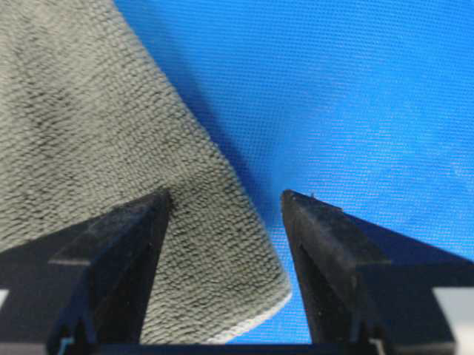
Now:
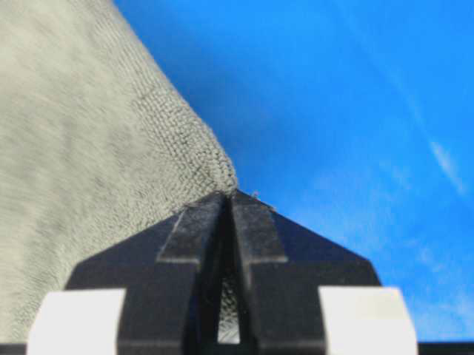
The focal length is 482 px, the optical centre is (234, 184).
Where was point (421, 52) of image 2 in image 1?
out of view
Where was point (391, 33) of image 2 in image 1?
out of view
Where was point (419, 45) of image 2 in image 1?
out of view
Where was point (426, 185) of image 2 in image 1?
out of view
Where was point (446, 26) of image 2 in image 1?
out of view
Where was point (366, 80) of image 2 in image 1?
out of view
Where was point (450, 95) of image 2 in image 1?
out of view
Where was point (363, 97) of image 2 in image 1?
out of view
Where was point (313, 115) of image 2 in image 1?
out of view
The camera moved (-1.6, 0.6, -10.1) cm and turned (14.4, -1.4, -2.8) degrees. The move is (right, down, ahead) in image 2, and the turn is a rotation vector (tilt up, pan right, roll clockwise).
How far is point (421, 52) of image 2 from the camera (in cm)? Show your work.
Match in image 1: out of view, so can't triangulate
Depth by eye ≈ 26.3 cm
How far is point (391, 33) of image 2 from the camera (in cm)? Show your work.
Match in image 1: out of view, so can't triangulate
Depth by eye ≈ 26.4 cm
